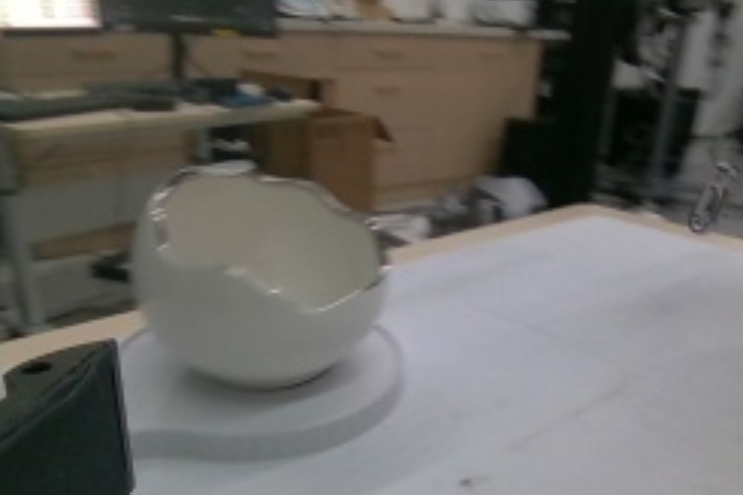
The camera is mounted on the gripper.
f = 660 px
Prompt: How wide should I open the fingers to get around the white eggshell-shaped bowl?
Response: 4.9 inches.

Prompt: How far does the white eggshell-shaped bowl @ (221, 300) sit from the white stand @ (197, 418)?
Response: 2.5 inches.

